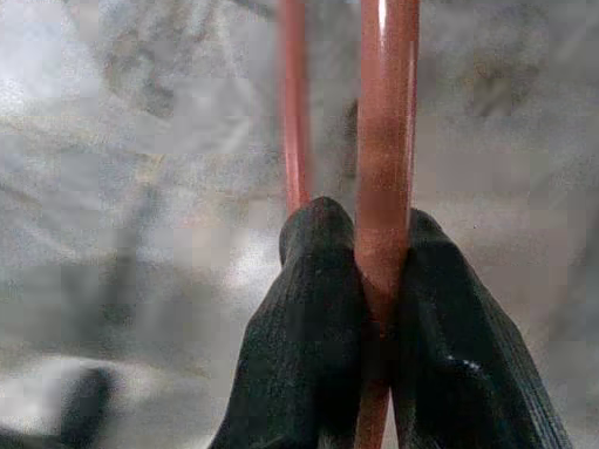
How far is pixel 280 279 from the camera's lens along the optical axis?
7.1 cm

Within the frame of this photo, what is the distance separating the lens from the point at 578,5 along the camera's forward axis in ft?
3.184

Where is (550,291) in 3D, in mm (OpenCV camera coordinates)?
(454, 121, 846)

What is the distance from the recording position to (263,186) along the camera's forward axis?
741mm

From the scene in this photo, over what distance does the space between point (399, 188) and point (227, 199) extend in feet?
2.194

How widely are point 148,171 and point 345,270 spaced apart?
2.244 feet

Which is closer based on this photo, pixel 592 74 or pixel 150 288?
pixel 150 288

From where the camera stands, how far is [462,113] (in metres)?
0.850

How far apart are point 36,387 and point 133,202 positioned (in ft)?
0.882

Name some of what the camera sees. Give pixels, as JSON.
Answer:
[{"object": "red hanger", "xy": [386, 70]}]

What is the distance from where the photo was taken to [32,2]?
28.48 inches

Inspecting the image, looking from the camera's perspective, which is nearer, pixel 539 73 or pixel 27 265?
pixel 27 265

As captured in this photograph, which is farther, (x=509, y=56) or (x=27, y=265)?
(x=509, y=56)

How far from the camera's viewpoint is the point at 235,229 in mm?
722

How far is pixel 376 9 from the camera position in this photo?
0.222ft

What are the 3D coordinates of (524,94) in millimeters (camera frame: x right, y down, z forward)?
(436, -252, 893)

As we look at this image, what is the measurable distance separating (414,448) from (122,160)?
707mm

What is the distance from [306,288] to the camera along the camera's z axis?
66 millimetres
